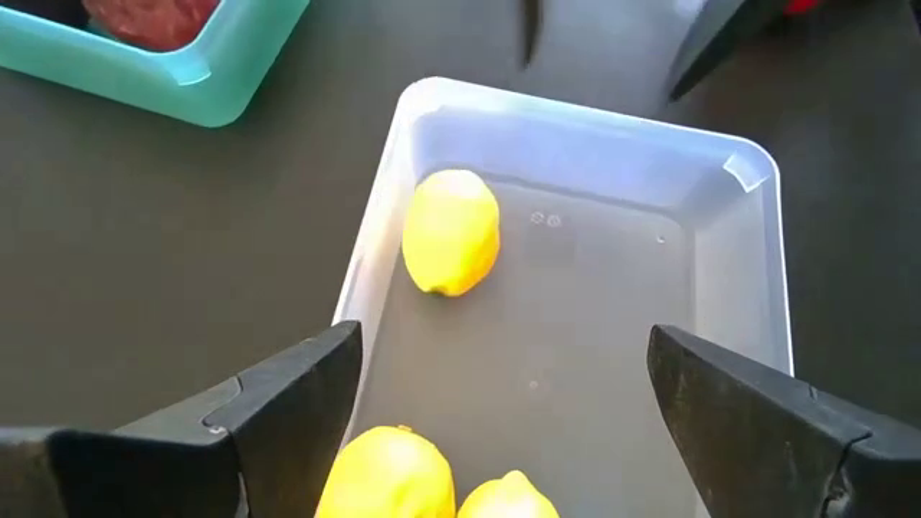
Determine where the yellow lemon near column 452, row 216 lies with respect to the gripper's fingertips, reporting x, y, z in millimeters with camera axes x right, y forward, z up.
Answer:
(-16, 112, 42)
